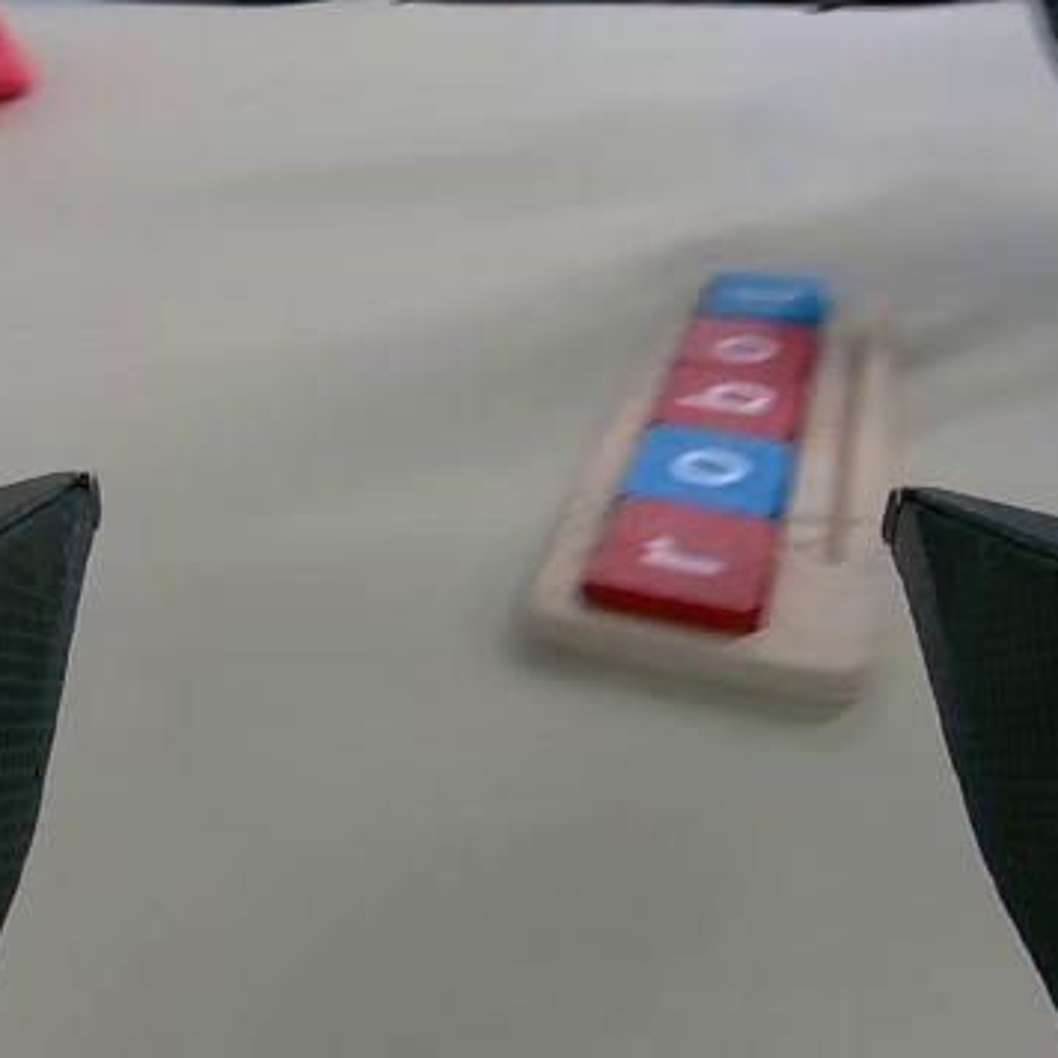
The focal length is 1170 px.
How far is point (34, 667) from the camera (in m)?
0.09
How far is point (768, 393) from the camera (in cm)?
24.9
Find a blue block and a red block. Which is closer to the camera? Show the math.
Blue block: pixel (682, 465), depth ≈ 22.4 cm
Red block: pixel (667, 563), depth ≈ 19.8 cm
Depths: 19.8 < 22.4
Closer: red block
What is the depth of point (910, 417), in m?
0.26
